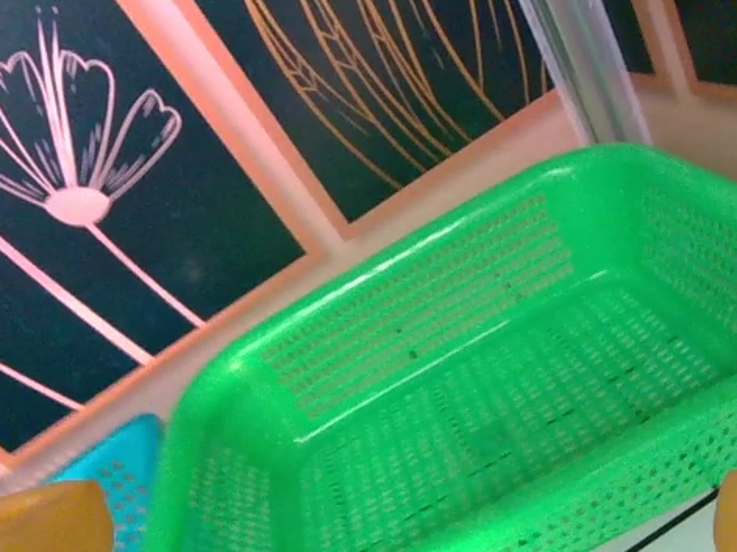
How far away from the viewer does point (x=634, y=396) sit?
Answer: The camera is 0.366 m from point (x=634, y=396).
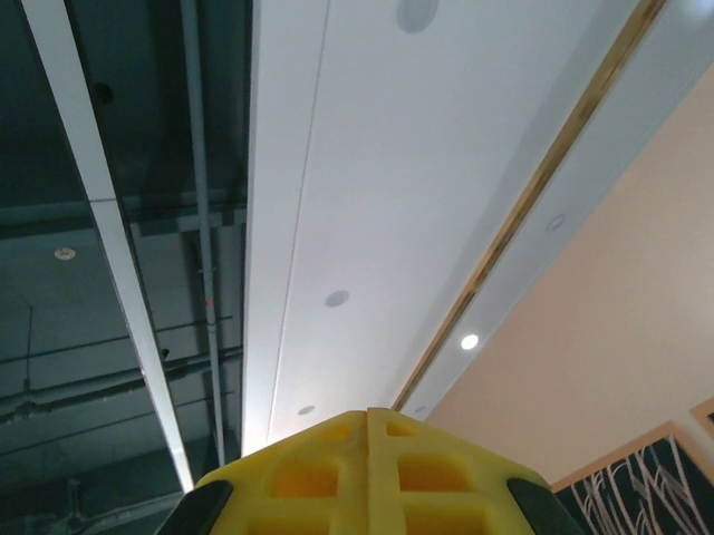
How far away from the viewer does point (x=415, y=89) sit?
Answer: The camera is 1.570 m from point (x=415, y=89).
